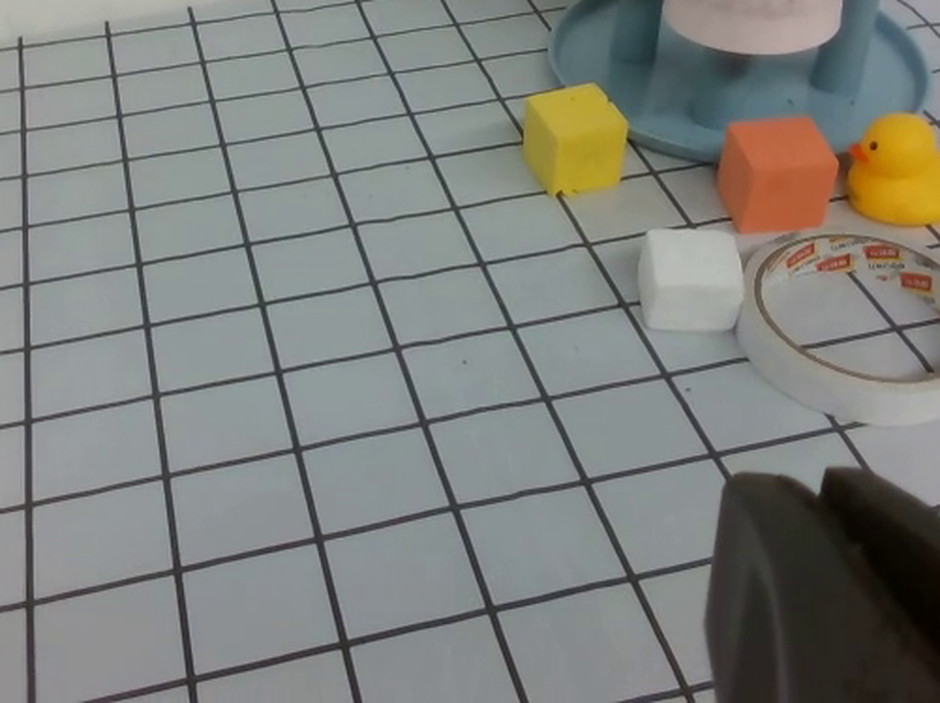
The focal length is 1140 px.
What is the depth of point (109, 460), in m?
0.41
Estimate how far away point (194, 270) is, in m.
0.49
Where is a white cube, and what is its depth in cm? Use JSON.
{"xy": [689, 280], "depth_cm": 43.6}
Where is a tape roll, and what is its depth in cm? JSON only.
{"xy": [860, 323], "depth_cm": 45.4}
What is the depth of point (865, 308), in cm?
46.1
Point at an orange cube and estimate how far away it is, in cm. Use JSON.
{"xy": [779, 171], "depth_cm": 47.5}
